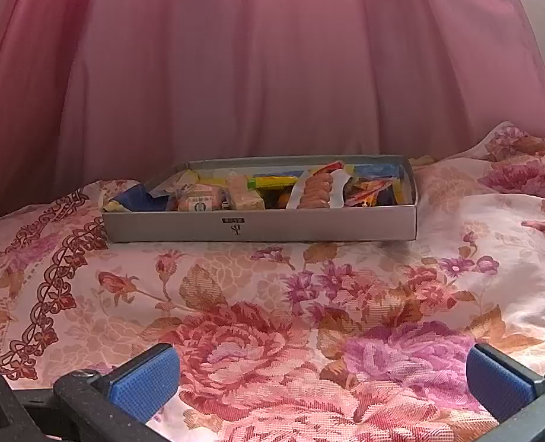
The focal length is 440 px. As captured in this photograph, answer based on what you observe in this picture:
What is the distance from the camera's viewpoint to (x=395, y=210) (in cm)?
41.0

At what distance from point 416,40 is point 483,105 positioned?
21.4 centimetres

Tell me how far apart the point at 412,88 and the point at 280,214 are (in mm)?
464

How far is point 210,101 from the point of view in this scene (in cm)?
79.7

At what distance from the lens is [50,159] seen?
30.82 inches

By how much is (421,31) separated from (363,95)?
6.54 inches

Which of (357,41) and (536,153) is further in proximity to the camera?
(357,41)

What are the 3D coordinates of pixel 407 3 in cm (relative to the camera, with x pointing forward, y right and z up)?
(71.8, 23.6, 40.4)

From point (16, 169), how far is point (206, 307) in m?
0.564

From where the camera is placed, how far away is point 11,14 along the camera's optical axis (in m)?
0.570

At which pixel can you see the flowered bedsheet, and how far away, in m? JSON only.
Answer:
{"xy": [318, 306], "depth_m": 0.395}

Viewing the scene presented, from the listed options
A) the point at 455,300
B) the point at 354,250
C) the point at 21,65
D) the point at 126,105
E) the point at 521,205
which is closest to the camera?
the point at 455,300

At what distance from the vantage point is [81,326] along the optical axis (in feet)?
1.287

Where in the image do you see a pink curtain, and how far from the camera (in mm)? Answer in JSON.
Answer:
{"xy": [259, 10], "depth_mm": 713}

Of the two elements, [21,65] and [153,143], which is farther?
[153,143]

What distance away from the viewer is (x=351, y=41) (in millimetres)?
709

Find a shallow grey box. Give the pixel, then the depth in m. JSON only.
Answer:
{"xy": [259, 227], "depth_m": 0.447}

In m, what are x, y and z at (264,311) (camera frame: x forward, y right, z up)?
(0.401, -0.008, -0.082)

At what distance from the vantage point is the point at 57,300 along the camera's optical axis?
41.2 cm

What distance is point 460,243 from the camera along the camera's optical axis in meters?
0.423
